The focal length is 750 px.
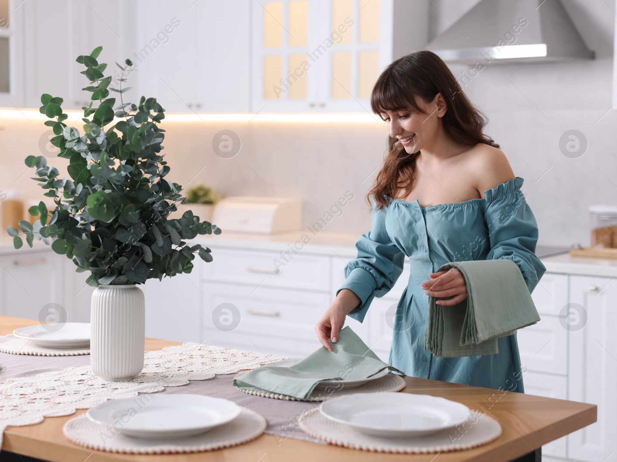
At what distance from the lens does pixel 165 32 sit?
13.1 feet

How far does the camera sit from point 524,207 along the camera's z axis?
1.61 m

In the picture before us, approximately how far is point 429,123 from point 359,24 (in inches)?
75.3

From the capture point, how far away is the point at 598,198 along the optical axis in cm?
322

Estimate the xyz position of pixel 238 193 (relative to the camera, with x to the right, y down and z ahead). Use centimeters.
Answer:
(-40, -21, 426)

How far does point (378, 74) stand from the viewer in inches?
134

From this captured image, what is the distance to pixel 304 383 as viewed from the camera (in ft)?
4.16

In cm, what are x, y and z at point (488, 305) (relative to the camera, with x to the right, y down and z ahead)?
(33, 14, 136)

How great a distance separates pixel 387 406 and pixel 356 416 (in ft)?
0.22

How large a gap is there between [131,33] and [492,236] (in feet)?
9.92

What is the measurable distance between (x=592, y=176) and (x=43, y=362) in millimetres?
2499

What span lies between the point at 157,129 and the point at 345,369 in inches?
22.1

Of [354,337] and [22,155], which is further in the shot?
[22,155]

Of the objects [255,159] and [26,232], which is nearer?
[26,232]

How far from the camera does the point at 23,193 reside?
154 inches

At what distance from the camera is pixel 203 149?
171 inches

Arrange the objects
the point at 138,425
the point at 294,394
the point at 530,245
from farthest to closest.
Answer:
the point at 530,245
the point at 294,394
the point at 138,425

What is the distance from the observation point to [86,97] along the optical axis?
3891 millimetres

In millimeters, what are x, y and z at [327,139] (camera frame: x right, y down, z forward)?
(98, -480, 3927)

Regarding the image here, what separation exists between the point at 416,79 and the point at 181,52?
258cm

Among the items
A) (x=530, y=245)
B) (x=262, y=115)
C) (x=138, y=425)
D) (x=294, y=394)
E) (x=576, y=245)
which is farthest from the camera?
(x=262, y=115)

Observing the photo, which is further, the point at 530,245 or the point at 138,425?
the point at 530,245

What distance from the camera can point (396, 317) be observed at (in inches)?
72.4
